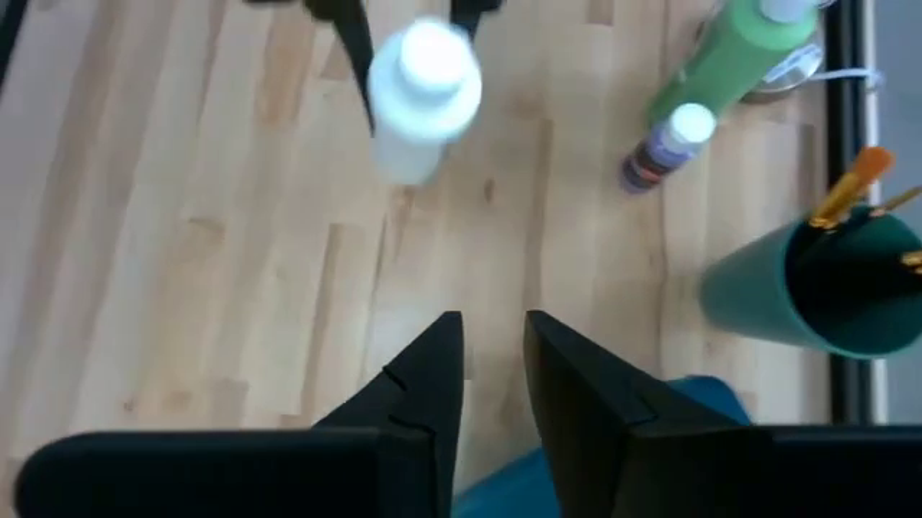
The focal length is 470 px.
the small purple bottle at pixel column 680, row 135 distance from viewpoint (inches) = 11.6
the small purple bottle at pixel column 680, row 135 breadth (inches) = 1.3
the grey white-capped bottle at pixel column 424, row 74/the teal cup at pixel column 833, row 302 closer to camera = grey white-capped bottle
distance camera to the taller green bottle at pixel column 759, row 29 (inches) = 10.3
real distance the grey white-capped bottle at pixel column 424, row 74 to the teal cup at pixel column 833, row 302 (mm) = 299
